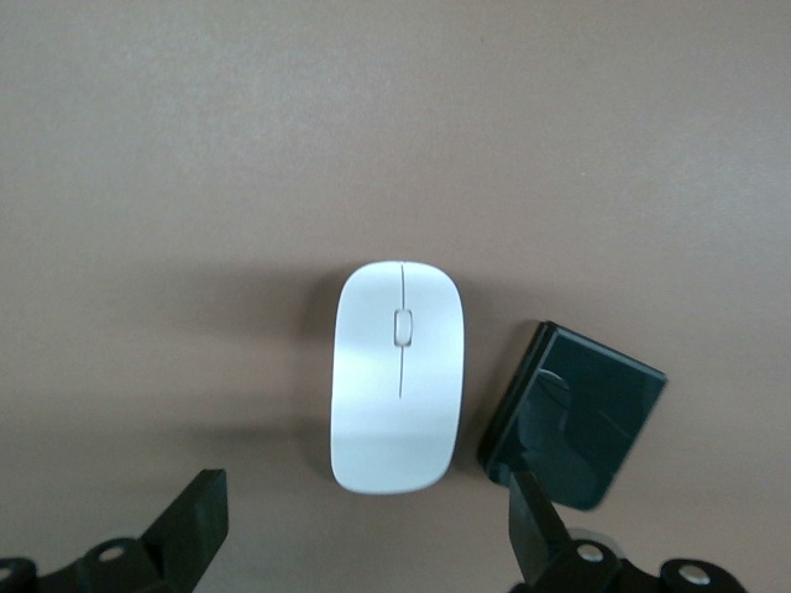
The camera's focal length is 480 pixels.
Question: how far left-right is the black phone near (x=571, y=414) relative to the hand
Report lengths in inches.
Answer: 3.8 inches right

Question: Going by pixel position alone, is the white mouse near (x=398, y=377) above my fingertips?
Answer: yes

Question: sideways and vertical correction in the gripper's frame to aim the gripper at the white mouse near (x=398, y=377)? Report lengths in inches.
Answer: 0.4 inches right; 1.0 inches up

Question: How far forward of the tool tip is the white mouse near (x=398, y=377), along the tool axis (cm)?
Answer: 5.1 centimetres

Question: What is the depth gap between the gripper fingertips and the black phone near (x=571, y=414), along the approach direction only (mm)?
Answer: 78 millimetres

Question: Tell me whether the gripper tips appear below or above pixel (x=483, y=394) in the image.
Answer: below

